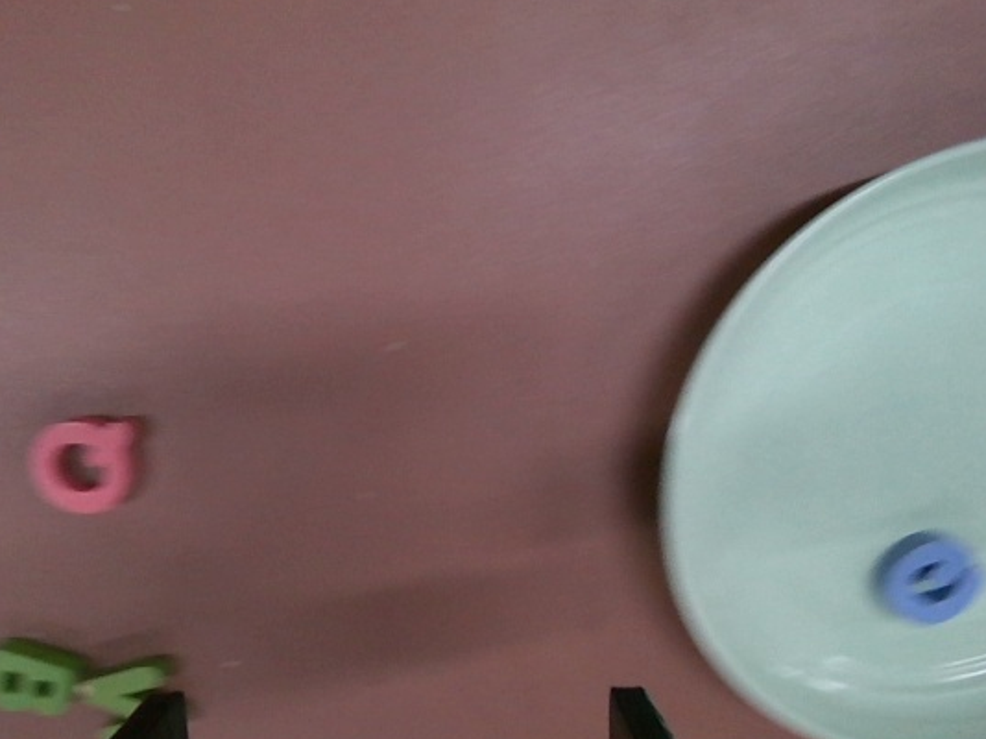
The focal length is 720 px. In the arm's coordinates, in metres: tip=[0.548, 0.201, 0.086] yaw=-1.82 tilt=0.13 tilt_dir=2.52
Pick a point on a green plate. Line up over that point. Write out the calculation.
Green plate: pixel (811, 475)
Where the gripper would land: (423, 550)
Gap right in the picture ~ 0.130 m
Gap up in the picture ~ 0.028 m
Picture right, in the arm's axes = (cos(yaw), sin(yaw)) = (cos(-1.82), sin(-1.82)) = (-0.247, -0.969)
Picture up, in the arm's axes = (-sin(yaw), cos(yaw)) = (0.969, -0.247)
Move = gap right * picture right + gap up * picture up = 0.130 * (-0.247, -0.969) + 0.028 * (0.969, -0.247) = (-0.005, -0.133) m
Target = tip + move = (0.548, 0.201) + (-0.005, -0.133) = (0.543, 0.068) m
Distance to move = sqrt((-0.005)**2 + (-0.133)**2) = 0.133 m
Lined up before moving (within 0.02 m)? 0.133 >= 0.02, so no
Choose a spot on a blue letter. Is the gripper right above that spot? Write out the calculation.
Blue letter: pixel (927, 577)
Where the gripper would land: (423, 550)
Gap right in the picture ~ 0.171 m
Gap up in the picture ~ -0.007 m
Picture right, in the arm's axes = (cos(yaw), sin(yaw)) = (cos(-1.82), sin(-1.82)) = (-0.247, -0.969)
Picture up, in the arm's axes = (-sin(yaw), cos(yaw)) = (0.969, -0.247)
Move = gap right * picture right + gap up * picture up = 0.171 * (-0.247, -0.969) + (-0.007) * (0.969, -0.247) = (-0.049, -0.164) m
Target = tip + move = (0.548, 0.201) + (-0.049, -0.164) = (0.499, 0.037) m
Distance to move = sqrt((-0.049)**2 + (-0.164)**2) = 0.171 m
Lined up (within 0.02 m)? 0.171 >= 0.02, so no
